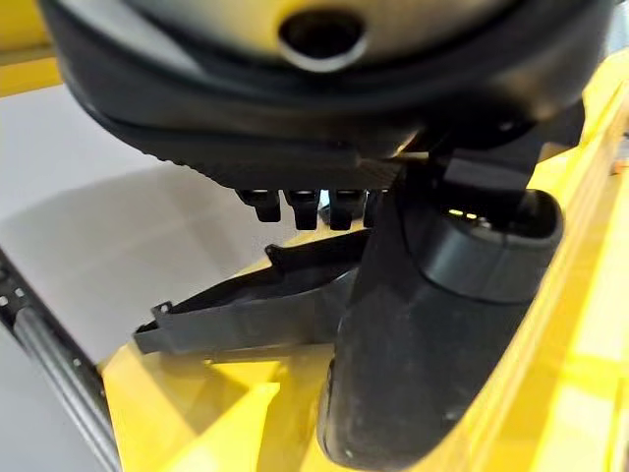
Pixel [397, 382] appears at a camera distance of 71 mm.
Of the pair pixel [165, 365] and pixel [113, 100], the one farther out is pixel [165, 365].
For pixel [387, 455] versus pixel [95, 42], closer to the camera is pixel [95, 42].
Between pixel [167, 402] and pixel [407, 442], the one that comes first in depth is pixel [407, 442].
